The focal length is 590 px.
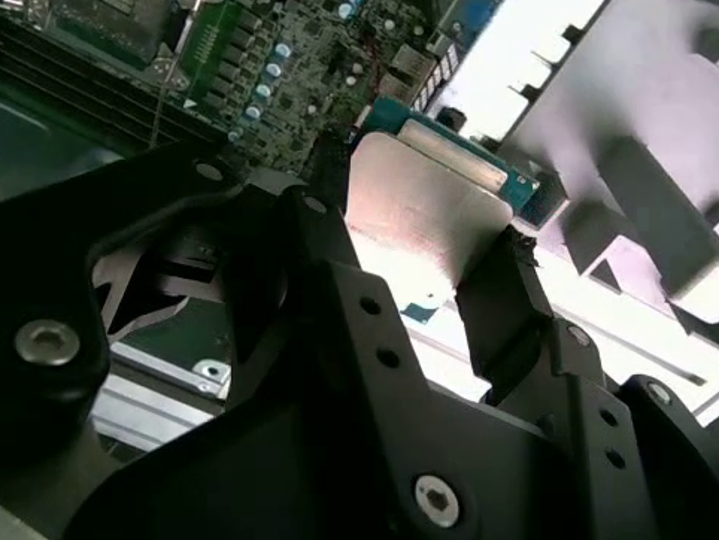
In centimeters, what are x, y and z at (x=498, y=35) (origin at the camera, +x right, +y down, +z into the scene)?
(4.2, -7.1, 17.4)

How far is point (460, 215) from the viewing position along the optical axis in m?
0.145

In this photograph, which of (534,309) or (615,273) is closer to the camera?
(534,309)

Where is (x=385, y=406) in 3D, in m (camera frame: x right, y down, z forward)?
(0.003, 0.016, 0.070)

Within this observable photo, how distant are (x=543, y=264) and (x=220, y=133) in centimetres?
23.9

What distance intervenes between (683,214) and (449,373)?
248 mm

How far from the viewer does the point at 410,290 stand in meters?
0.158

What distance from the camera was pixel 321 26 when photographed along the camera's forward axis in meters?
0.318

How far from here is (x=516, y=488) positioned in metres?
0.077

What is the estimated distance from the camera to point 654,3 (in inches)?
12.36

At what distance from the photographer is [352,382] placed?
0.238ft

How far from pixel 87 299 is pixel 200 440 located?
22 millimetres

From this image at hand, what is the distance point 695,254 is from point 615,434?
0.202m

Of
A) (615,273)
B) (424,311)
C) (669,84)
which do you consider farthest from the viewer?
(615,273)

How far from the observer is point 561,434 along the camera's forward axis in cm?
8.9

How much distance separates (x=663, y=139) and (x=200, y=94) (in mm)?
281

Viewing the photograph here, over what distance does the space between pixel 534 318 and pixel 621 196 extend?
251 mm

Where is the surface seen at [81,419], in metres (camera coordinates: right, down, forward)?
(-0.030, 0.016, 0.065)

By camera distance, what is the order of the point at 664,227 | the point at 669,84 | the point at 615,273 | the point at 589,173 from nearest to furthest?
the point at 664,227 < the point at 669,84 < the point at 589,173 < the point at 615,273

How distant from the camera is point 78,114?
0.354 meters

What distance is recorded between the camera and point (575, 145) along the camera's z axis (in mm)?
364

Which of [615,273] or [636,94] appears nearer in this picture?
[636,94]

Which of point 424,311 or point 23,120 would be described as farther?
point 23,120
